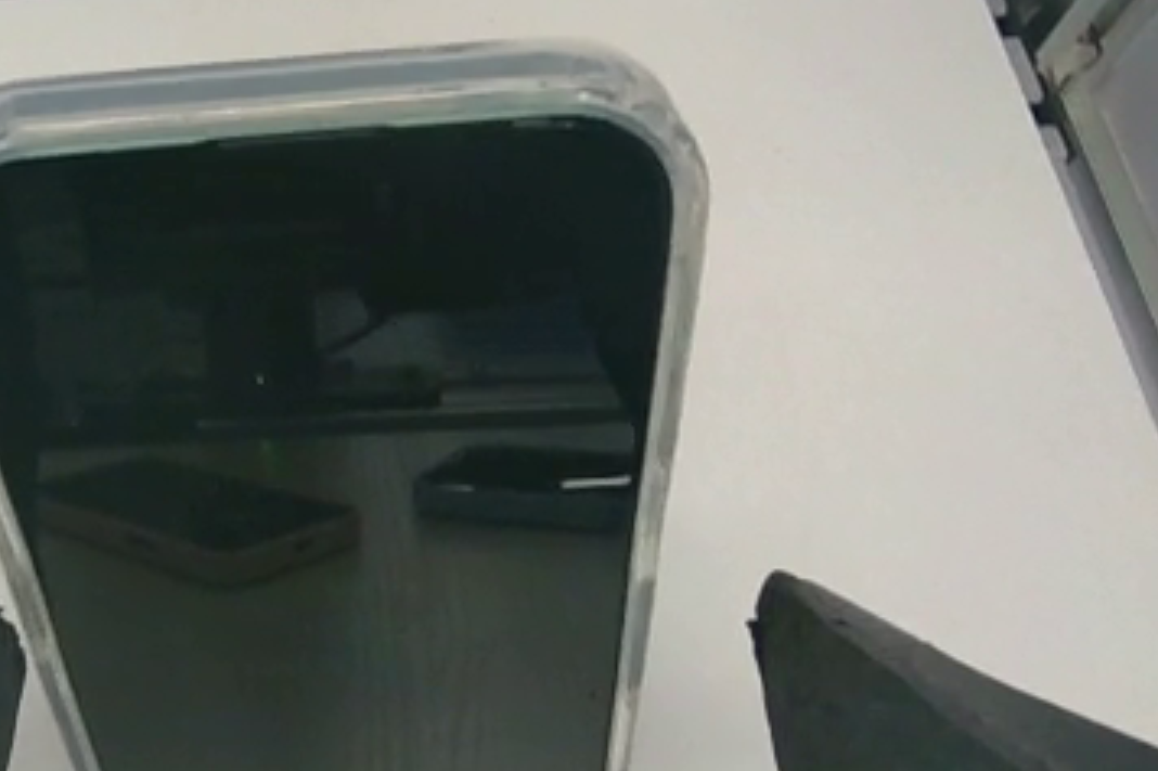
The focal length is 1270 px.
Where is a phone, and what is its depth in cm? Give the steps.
Pixel: (219, 531)
Edge pixels: (40, 485), (324, 556)
Size in the image = √((324 - 40)² + (556 - 485)²) = 293 px
True size ≈ 3.2 cm
Depth = focal length × true size / size in the image = 1270 × 3.2 / 293 = 13.9 cm
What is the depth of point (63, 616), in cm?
15.0
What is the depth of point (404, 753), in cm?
17.2
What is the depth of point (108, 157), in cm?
11.1
